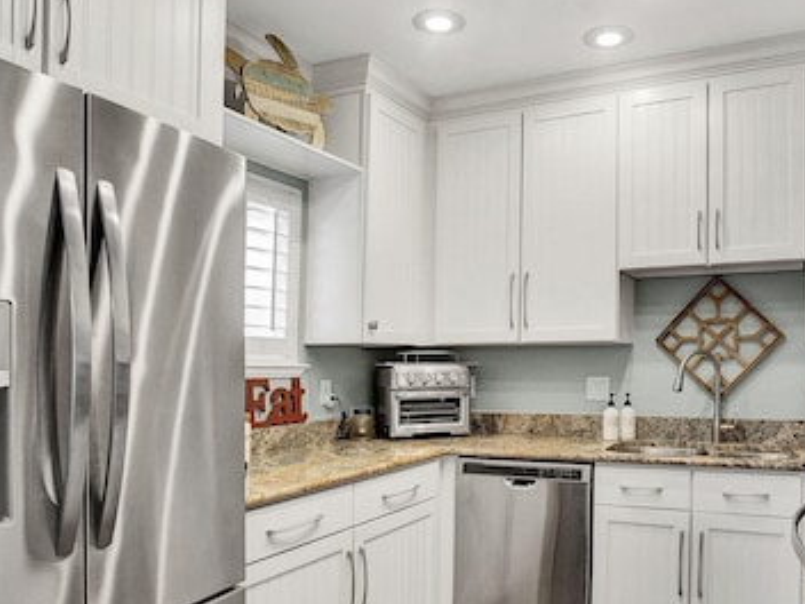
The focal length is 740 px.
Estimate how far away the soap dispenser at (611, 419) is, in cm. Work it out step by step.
Edge pixels: (611, 393), (610, 444)
Actual span: about 23.0 cm
Apparent span = sqrt((611 - 610)^2 + (444 - 393)^2) = 51 px
Depth = focal length * actual span / apparent span = 740 * 23.0 / 51 = 333.7 cm
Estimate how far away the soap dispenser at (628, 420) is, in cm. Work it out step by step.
Edge pixels: (627, 392), (627, 443)
Actual span: about 22.7 cm
Apparent span = 443 - 392 = 51 px
Depth = focal length * actual span / apparent span = 740 * 22.7 / 51 = 329.4 cm
